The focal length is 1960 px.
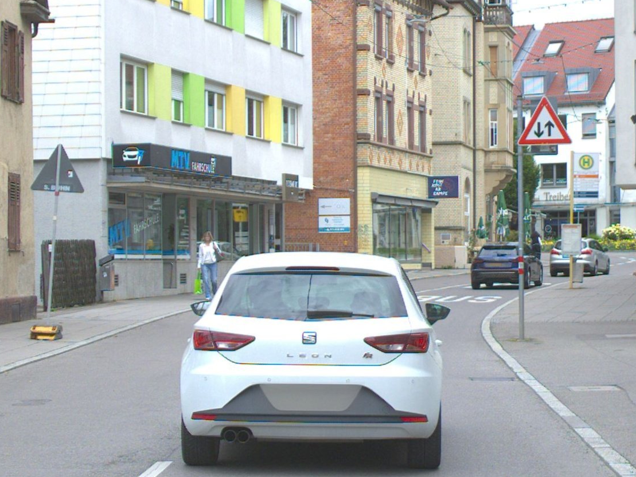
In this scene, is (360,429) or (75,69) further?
(75,69)

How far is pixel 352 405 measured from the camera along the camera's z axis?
39.9ft

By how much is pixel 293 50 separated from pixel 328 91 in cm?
397

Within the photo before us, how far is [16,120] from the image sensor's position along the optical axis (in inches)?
1379

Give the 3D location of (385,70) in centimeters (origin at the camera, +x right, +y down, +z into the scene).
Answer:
(248, -611, 7224)

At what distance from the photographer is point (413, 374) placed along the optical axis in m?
12.1

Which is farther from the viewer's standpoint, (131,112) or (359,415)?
(131,112)

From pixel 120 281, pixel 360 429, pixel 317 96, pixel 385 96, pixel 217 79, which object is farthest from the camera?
pixel 385 96

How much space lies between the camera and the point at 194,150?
49.6 m

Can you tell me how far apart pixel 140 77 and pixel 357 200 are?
23895 mm

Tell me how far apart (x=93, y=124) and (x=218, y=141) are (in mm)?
7341

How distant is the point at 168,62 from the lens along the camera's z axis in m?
51.0

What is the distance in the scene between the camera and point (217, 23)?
5455 centimetres

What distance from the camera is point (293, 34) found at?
6147cm

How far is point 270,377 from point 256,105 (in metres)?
46.1

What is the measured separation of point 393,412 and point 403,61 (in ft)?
207

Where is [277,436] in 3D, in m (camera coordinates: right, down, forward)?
(-0.25, 1.21, 12.06)

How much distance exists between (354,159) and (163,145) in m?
25.0

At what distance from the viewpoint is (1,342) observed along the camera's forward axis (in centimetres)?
2884

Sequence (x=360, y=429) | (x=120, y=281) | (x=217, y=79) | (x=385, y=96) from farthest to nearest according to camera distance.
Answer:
(x=385, y=96) > (x=217, y=79) > (x=120, y=281) > (x=360, y=429)

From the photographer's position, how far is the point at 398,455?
41.7 ft

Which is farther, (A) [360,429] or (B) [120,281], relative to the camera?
(B) [120,281]

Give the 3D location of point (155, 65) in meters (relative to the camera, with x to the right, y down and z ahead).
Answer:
(-4.15, -4.40, 50.26)
